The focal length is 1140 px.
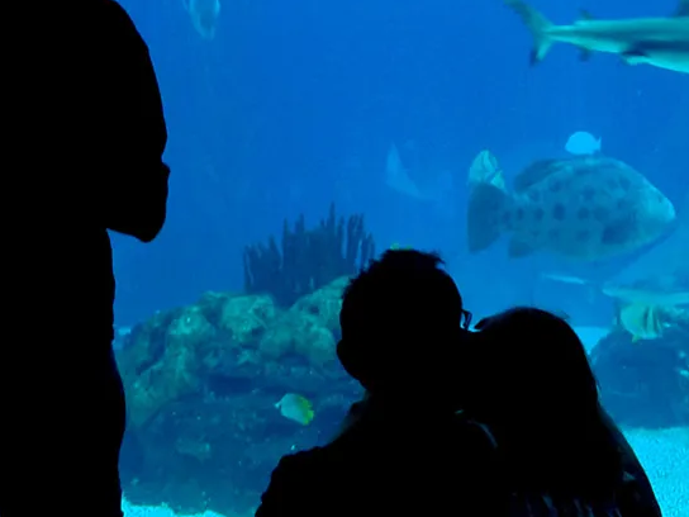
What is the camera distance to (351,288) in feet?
6.51

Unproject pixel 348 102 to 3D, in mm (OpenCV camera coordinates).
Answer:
(322, -7131, 52657)

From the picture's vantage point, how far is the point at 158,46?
36422 mm

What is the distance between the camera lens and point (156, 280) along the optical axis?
29.8 metres

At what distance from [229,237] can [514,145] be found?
21.2m

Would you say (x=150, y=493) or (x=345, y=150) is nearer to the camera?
(x=150, y=493)

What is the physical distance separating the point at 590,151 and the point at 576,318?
426 centimetres

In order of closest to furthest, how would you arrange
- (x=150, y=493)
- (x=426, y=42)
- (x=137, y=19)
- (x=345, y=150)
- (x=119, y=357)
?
(x=150, y=493), (x=119, y=357), (x=137, y=19), (x=345, y=150), (x=426, y=42)

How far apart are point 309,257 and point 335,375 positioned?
3309 mm

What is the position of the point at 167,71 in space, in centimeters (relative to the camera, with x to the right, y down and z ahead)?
(-489, -536, 3394)

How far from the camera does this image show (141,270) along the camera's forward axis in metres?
29.9

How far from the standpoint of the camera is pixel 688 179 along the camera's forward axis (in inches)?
1491

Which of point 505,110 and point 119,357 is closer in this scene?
point 119,357

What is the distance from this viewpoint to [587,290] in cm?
2998

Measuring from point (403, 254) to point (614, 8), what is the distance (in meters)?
64.1

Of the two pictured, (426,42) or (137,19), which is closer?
(137,19)

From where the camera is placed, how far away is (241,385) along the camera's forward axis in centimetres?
1033

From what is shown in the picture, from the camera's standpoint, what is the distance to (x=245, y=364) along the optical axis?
33.8 ft

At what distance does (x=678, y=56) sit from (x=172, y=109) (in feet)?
87.9

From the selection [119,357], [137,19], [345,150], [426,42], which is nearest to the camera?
[119,357]

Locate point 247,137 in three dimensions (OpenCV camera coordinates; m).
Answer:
(-2.58, -3.40, 32.86)

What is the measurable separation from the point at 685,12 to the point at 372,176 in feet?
129

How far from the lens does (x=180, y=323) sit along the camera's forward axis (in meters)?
11.1
